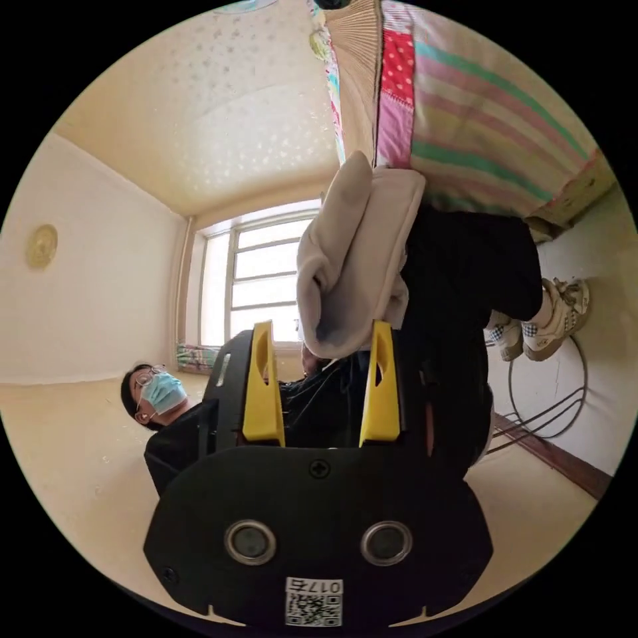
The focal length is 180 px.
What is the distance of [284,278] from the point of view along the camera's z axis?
226.1 cm

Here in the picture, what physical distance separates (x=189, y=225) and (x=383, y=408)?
3.530m

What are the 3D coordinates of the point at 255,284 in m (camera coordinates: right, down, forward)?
(-0.846, -0.543, 2.359)

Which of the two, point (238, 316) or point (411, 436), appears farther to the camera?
point (238, 316)

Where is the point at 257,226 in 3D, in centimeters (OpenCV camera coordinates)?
(-90.2, -144.6, 242.2)

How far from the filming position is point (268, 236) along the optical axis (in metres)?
2.400

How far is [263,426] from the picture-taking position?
60mm

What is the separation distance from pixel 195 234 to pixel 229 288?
1.153 m

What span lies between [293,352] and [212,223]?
90.57 inches

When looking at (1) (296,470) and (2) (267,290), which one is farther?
(2) (267,290)

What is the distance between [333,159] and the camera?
1641 mm

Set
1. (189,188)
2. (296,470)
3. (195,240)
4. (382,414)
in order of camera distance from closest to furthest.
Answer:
(296,470) → (382,414) → (189,188) → (195,240)

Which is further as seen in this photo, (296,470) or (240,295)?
(240,295)

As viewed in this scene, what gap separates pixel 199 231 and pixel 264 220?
3.697 feet

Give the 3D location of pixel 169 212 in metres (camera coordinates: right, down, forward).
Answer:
(-2.324, -1.739, 2.010)

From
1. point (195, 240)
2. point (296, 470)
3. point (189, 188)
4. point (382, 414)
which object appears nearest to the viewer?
point (296, 470)

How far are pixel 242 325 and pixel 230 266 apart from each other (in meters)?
0.918

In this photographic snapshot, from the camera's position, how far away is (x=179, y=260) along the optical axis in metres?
2.317

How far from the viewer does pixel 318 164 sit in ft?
5.627

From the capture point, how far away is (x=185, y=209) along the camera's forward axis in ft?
6.999

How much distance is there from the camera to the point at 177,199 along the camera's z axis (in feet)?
6.105

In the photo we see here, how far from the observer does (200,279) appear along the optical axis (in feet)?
8.471

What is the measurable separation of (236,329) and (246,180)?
1999mm
